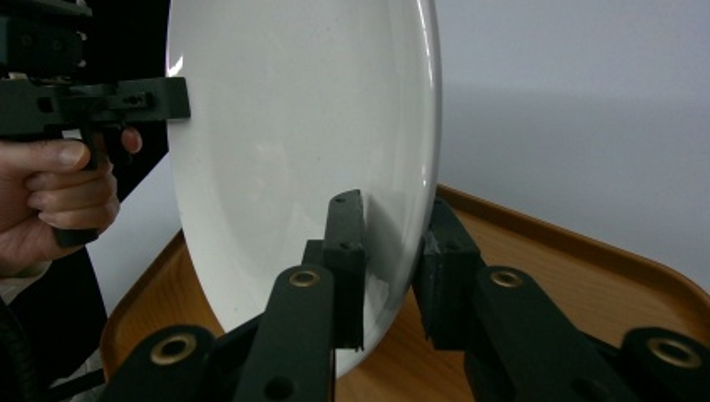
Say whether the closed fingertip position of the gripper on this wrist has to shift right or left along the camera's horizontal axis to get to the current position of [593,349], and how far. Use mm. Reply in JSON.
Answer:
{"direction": "right", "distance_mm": 26}

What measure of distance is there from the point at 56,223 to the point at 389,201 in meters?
0.26

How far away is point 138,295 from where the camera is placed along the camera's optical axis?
0.36 m

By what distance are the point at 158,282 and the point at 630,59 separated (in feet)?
1.41

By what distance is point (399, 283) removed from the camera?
8.6cm

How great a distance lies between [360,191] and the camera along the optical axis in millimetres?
113

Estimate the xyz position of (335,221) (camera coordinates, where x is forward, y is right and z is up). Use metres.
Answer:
(0.089, -0.004, -0.005)

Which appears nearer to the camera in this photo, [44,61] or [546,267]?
[546,267]

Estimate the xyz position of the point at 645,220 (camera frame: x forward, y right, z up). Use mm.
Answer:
(174, 141, -9)

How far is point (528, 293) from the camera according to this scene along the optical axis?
0.216 ft

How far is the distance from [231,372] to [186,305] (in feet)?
0.95

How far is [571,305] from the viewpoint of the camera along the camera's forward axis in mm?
168

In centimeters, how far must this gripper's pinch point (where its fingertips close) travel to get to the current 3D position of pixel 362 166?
2.1

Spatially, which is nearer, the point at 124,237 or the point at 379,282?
the point at 379,282

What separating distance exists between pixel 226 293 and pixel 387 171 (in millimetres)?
149

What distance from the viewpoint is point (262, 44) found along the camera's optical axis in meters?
0.17

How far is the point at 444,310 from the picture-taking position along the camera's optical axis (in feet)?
0.25

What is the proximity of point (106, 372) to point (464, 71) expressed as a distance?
398 mm

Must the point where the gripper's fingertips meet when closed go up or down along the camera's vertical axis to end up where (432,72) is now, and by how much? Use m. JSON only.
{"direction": "up", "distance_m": 0.034}

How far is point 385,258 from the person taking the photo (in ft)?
0.30

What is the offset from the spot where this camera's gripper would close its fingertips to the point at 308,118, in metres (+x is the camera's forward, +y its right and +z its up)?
(0.037, -0.027, 0.043)

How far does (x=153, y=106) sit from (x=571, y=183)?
0.822 feet

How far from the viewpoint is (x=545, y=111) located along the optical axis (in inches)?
9.49

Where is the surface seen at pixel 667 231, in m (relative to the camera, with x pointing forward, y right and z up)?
(0.167, 0.146, -0.014)

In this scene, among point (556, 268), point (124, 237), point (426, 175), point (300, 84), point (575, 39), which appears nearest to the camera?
point (426, 175)

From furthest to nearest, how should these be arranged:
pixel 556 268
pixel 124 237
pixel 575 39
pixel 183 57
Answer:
pixel 124 237, pixel 575 39, pixel 183 57, pixel 556 268
